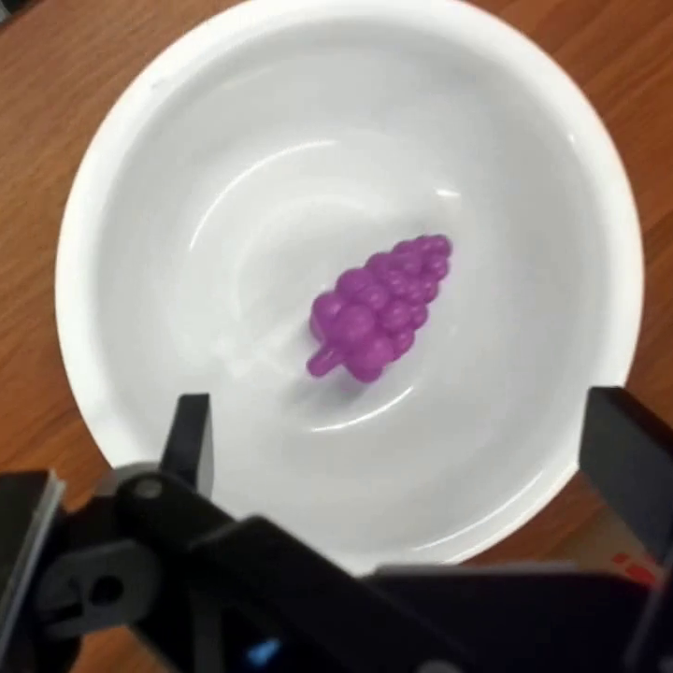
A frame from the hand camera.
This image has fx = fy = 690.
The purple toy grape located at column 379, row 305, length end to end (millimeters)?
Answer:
about 81mm
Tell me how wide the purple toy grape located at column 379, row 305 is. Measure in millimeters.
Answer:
about 41mm
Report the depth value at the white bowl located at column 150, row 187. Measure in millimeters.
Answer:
about 250mm
